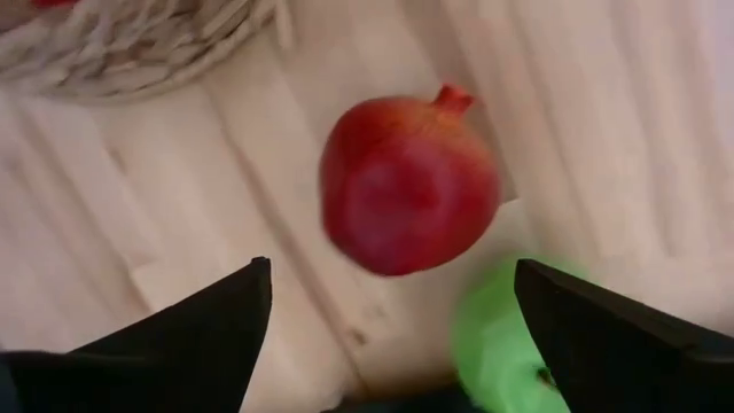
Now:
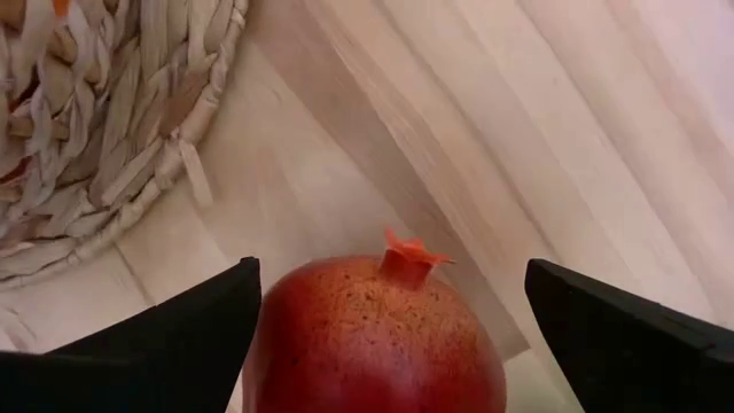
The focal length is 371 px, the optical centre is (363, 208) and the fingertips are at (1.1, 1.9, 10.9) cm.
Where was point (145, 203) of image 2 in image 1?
[236, 41]
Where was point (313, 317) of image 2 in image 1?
[390, 118]
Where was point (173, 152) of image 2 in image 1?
out of view
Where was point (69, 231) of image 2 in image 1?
[169, 57]
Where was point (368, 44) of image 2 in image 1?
out of view
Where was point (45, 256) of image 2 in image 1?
[145, 77]
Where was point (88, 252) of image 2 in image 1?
[182, 78]
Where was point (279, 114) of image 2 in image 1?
out of view
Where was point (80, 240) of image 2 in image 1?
[176, 67]
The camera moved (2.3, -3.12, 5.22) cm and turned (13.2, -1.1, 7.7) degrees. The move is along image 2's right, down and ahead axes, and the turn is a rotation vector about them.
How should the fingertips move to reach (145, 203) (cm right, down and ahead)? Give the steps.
In image 1: (236, 41)
Lens distortion: small
Without the rotation = (236, 41) rotated by (-13.2, 1.1, -7.7) degrees = (238, 152)
Disparity in x = 238 - 145 = 93 px
Pixels from centre = 238 - 363 = -125 px
Depth = (focal length * move right - pixels from centre * move ahead) / disparity = (371 * 2.3 - (-125) * 5.22) / 93 = (853.3 - (-652.5)) / 93 = 1505.8 / 93 = 16.2 cm
Right of the camera = (x - centre x) * depth / focal length = (145 - 363) * 16.2 / 371 = -9.5 cm
Down from the camera = (y - centre y) * depth / focal length = (203 - 208) * 16.2 / 371 = -0.2 cm
From the fingertips = (right, down, depth) - fingertips = (-9.5, -0.2, 16.2) - (1.1, 1.9, 10.9) = (-10.6, -2.1, 5.3) cm
If I closed now, would that point be between the fingertips? no
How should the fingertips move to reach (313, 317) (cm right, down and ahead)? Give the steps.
In image 1: (390, 118)
Lens distortion: small
Without the rotation = (390, 118) rotated by (-13.2, 1.1, -7.7) degrees = (390, 202)
Disparity in y = 202 - 317 = -115 px
Pixels from centre = 202 - 208 = -6 px
Depth = (focal length * move down - pixels from centre * move ahead) / disparity = (371 * (-3.12) - (-6) * 5.22) / (-115) = (-1157.52 - (-31.32)) / (-115) = -1126.2 / (-115) = 9.8 cm
Right of the camera = (x - centre x) * depth / focal length = (313 - 363) * 9.8 / 371 = -1.3 cm
Down from the camera = (y - centre y) * depth / focal length = (317 - 208) * 9.8 / 371 = 2.9 cm
From the fingertips = (right, down, depth) - fingertips = (-1.3, 2.9, 9.8) - (1.1, 1.9, 10.9) = (-2.4, 1.0, -1.1) cm
If I closed now, would that point be between the fingertips? maybe
